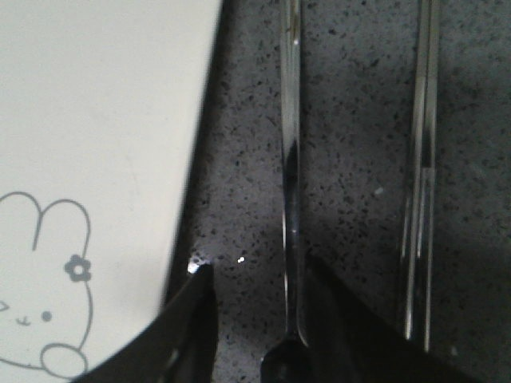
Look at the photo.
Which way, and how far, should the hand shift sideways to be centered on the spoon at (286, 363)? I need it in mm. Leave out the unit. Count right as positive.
9
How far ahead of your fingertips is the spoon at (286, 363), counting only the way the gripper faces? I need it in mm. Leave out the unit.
11
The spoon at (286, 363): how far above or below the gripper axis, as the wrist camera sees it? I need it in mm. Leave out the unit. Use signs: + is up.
-38
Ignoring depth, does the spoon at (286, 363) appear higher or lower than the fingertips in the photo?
lower
